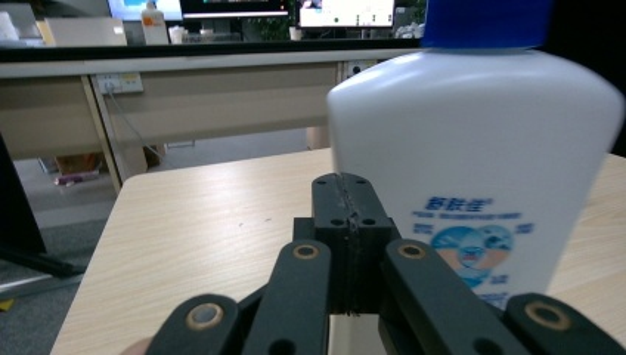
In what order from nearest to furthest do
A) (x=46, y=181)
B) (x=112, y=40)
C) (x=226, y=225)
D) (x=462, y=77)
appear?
(x=462, y=77) → (x=226, y=225) → (x=112, y=40) → (x=46, y=181)

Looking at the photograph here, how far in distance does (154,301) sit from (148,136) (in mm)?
1450

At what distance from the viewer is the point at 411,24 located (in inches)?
83.16

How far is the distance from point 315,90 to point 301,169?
1.287 meters

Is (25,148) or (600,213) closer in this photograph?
(600,213)

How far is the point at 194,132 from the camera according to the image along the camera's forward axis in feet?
5.241

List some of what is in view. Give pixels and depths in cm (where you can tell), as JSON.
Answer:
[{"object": "blue cap", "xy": [487, 24], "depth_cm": 11.3}, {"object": "blue printed label", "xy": [461, 203]}]

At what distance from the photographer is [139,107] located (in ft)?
4.794

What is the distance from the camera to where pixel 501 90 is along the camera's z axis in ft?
0.351

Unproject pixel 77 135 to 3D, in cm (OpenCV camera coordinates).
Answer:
(-105.0, -18.9, 141.5)

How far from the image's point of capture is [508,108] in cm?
10.8

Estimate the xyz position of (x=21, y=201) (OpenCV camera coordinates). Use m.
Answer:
(-0.950, 0.078, 1.035)

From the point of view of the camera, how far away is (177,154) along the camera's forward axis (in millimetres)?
2313

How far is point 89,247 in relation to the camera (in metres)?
1.380

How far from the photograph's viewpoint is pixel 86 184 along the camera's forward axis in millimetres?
1907

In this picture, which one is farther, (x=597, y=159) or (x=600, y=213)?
(x=600, y=213)

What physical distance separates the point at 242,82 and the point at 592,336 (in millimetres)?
1651

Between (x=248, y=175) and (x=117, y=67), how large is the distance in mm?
1217
